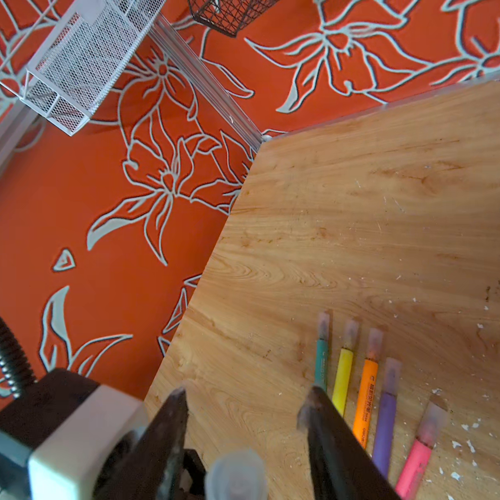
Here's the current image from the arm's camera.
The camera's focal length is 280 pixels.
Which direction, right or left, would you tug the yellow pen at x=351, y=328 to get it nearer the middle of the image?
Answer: left
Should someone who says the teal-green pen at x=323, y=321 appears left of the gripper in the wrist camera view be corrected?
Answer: yes
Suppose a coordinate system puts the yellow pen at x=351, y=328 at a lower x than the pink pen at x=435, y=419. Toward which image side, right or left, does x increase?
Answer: right
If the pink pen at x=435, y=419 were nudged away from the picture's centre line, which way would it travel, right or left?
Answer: right
